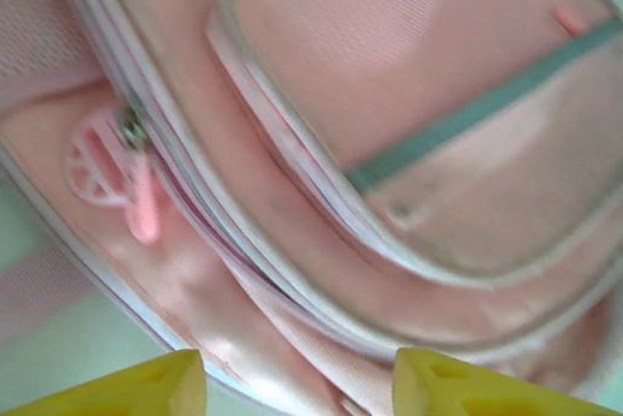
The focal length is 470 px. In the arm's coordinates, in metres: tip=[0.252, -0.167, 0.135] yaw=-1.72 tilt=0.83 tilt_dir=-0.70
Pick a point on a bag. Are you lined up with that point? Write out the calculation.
Bag: at (387, 126)
Going straight down, the gripper lands at: (192, 350)
Offset right in the picture ≈ 0.055 m
Offset up in the picture ≈ 0.073 m
Picture right, in the arm's axes = (cos(yaw), sin(yaw)) = (cos(-1.72), sin(-1.72)) = (-0.149, -0.989)
Picture up, in the arm's axes = (-sin(yaw), cos(yaw)) = (0.989, -0.149)
Move = offset right × picture right + offset up × picture up = 0.055 × (-0.149, -0.989) + 0.073 × (0.989, -0.149) = (0.064, -0.065) m
Target = tip + move = (0.252, -0.167) + (0.064, -0.065) = (0.316, -0.232) m
Length of the move = √(0.064² + (-0.065)²) = 0.091 m
Lined up (within 0.02 m)? 0.091 ≥ 0.02, so no
